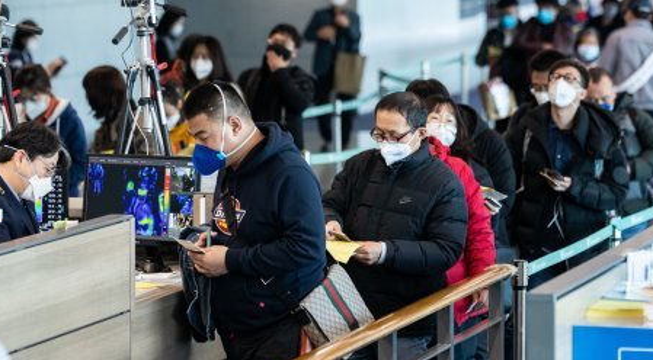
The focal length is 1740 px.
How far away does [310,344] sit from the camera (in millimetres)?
5635

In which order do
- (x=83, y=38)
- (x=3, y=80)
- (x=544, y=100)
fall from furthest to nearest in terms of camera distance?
(x=83, y=38) → (x=544, y=100) → (x=3, y=80)

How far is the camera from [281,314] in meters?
5.59

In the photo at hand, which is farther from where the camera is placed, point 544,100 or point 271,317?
point 544,100

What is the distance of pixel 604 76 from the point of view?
9.22 meters

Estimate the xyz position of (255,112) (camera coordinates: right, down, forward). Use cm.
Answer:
(-45, -43, 1106)

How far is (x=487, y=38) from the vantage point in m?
14.3

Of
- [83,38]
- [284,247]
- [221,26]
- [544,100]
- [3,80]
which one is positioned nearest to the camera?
[284,247]

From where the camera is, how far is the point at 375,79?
62.2ft

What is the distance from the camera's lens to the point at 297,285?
5576mm

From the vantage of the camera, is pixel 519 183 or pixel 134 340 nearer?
pixel 134 340

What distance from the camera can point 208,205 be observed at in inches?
256

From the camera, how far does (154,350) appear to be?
572cm

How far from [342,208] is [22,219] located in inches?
45.3

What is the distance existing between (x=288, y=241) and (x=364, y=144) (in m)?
10.3

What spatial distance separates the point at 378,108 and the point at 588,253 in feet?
7.48

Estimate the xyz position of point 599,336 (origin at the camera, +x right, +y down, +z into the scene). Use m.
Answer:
(0.73, 0.42, 4.67)

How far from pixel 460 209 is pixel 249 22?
42.2 feet

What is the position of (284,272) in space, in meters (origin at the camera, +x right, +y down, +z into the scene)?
(-0.13, 0.29, 5.49)

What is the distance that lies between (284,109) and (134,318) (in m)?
5.82

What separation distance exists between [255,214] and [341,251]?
1.30 ft

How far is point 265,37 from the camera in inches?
730

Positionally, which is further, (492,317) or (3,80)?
(3,80)
